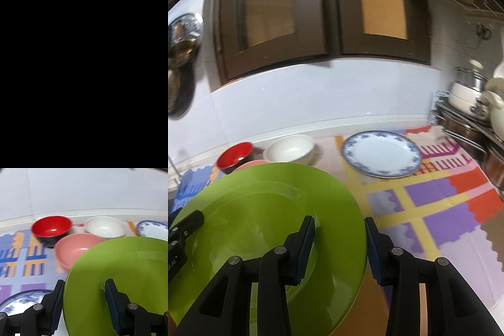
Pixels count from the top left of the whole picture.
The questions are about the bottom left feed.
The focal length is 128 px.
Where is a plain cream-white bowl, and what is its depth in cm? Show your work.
Location: (105, 228)
Opposite edges: (85, 225), (126, 229)
Size in the image = √((126 − 85)² + (229 − 225)²) = 41 px
Actual size ≈ 13.0 cm
Depth = focal length × actual size / size in the image = 128 × 13.0 / 41 = 40.6 cm
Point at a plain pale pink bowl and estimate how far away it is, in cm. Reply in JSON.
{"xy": [72, 248], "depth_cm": 32.4}
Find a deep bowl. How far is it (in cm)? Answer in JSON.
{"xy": [52, 229], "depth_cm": 39.2}
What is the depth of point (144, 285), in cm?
14.1
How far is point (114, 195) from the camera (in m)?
0.431
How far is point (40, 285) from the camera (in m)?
0.267
